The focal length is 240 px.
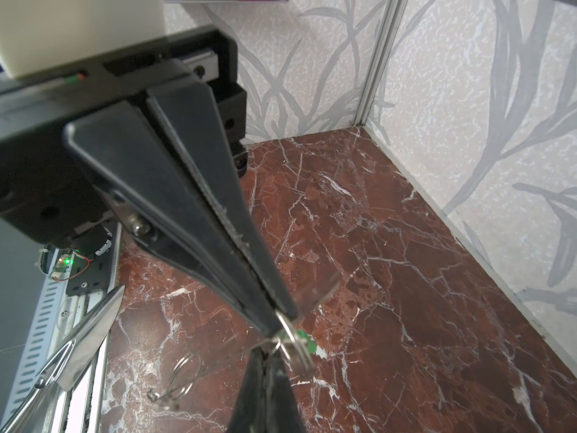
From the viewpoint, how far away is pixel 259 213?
0.563 m

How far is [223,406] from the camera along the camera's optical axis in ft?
1.127

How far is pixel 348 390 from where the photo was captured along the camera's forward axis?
0.377 metres

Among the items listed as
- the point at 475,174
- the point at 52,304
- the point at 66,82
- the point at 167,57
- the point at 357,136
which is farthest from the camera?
the point at 357,136

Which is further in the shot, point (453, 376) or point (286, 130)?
point (286, 130)

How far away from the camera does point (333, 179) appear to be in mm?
656

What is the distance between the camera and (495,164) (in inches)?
20.48

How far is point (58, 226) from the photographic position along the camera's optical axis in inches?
3.39

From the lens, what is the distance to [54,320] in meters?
0.380

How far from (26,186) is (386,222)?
0.596 metres

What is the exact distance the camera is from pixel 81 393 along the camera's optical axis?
0.329 metres

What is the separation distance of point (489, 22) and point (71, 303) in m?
0.892

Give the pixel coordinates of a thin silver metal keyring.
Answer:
(294,345)

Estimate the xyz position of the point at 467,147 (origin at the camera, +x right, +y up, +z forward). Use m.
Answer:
(0.376, 0.137, 0.563)

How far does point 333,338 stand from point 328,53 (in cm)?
66.3

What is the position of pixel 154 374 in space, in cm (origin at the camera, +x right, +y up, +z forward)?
(-20.9, -23.0, 35.6)

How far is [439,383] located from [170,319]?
1.442 ft

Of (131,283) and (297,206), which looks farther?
(297,206)
